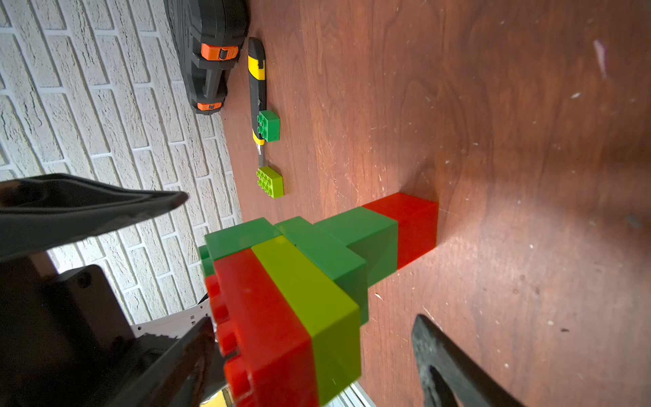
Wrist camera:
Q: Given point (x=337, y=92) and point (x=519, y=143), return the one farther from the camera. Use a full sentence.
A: For point (x=337, y=92) versus point (x=519, y=143), the deeper object is point (x=337, y=92).
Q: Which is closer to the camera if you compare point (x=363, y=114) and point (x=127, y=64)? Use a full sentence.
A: Between point (x=363, y=114) and point (x=127, y=64), the lens is nearest to point (x=363, y=114).
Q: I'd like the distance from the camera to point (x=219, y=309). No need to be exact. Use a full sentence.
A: Along the camera's viewing axis, point (x=219, y=309) is 8 cm out.
